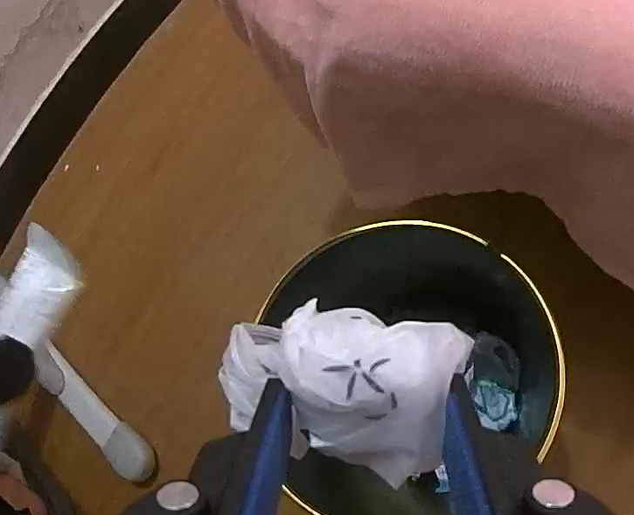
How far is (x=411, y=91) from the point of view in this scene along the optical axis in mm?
326

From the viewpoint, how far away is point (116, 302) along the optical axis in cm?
82.6

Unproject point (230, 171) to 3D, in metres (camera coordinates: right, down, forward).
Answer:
(-0.136, -0.134, 0.832)

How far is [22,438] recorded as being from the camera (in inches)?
31.35

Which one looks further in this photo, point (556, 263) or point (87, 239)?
point (87, 239)

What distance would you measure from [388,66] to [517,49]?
8.3 cm

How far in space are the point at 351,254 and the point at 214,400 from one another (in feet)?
1.195

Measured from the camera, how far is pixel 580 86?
256 millimetres

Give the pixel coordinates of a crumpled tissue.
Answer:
(364,393)

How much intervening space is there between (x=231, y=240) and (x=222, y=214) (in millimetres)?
47

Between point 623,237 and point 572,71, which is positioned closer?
point 572,71

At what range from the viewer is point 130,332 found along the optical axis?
2.630ft

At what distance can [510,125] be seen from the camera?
0.309 m

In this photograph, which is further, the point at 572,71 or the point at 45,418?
the point at 45,418

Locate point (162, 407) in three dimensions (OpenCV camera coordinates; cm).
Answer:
(-22.9, 21.8, 74.8)

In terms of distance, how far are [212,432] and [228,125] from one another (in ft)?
1.576

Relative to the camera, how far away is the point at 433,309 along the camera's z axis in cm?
52.5

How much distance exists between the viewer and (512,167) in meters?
0.352
